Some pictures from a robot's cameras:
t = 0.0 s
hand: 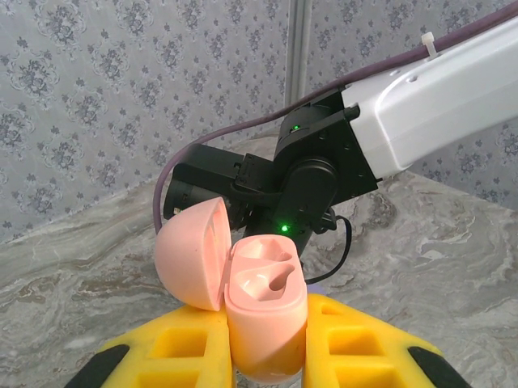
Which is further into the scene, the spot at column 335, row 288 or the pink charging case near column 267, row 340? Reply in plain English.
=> The spot at column 335, row 288, it's more distant.
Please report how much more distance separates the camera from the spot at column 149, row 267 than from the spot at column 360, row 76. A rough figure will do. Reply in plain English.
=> I'd say 24 centimeters.
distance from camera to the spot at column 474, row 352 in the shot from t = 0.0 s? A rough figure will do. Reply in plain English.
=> It's roughly 37 centimeters from the lens.
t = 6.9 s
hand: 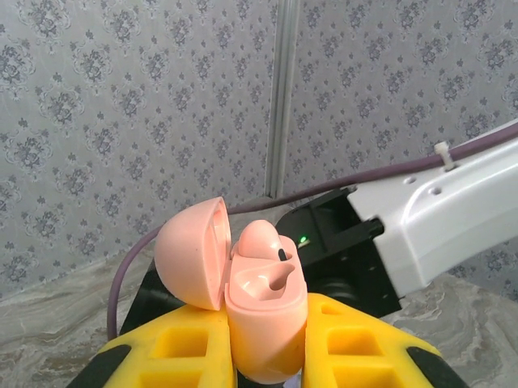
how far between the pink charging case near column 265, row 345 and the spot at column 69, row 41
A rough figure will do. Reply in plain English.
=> approx 59 centimeters
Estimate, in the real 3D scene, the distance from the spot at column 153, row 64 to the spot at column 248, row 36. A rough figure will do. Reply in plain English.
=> About 27 centimeters apart.
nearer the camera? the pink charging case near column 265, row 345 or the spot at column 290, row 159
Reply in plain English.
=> It looks like the pink charging case near column 265, row 345 is nearer.
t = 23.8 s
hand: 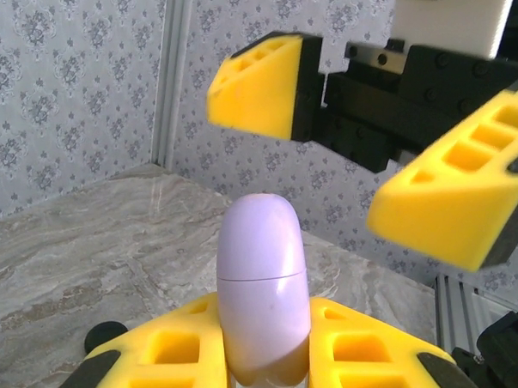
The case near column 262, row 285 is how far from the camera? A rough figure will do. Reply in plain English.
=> Close to 7 centimeters.
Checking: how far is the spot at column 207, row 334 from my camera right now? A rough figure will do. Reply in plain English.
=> About 7 centimeters from the camera.
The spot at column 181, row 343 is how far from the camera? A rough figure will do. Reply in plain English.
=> Its depth is about 7 centimeters.
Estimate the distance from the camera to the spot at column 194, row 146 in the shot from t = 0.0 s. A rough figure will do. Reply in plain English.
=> It's roughly 26 centimeters from the lens.
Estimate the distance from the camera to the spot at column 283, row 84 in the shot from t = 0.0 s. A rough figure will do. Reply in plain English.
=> Depth: 88 centimeters.
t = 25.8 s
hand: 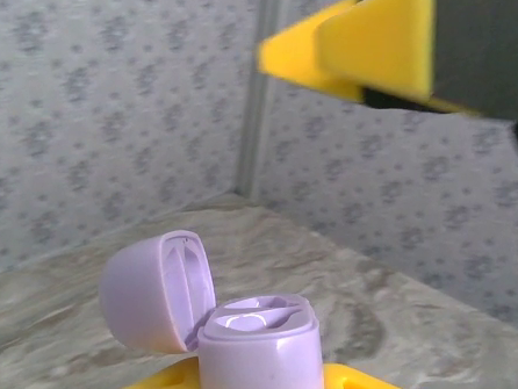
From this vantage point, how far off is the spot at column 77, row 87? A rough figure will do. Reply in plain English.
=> I'd estimate 61 centimeters.
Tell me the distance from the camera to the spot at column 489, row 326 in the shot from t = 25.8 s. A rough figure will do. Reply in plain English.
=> 63 centimeters, roughly.
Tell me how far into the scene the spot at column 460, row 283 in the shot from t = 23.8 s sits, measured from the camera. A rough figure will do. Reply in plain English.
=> Looks like 70 centimeters.
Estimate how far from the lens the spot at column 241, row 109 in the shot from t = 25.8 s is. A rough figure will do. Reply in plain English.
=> Maybe 90 centimeters.
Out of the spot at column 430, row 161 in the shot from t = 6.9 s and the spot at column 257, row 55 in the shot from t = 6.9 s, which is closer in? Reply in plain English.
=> The spot at column 430, row 161 in the shot from t = 6.9 s is in front.
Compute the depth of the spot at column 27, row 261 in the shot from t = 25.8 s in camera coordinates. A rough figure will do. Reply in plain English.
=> About 63 centimeters from the camera.
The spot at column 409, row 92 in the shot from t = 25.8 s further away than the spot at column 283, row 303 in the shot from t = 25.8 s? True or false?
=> true
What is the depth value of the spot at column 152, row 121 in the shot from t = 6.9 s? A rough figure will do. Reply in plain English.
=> Close to 64 centimeters.
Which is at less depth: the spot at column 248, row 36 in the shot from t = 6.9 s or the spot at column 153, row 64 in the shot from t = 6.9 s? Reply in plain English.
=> Looks like the spot at column 153, row 64 in the shot from t = 6.9 s.
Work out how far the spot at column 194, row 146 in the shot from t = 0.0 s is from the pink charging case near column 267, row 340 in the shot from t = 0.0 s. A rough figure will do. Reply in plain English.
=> Roughly 21 centimeters.
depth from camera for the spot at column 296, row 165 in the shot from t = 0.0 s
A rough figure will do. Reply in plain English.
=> Maybe 21 centimeters.
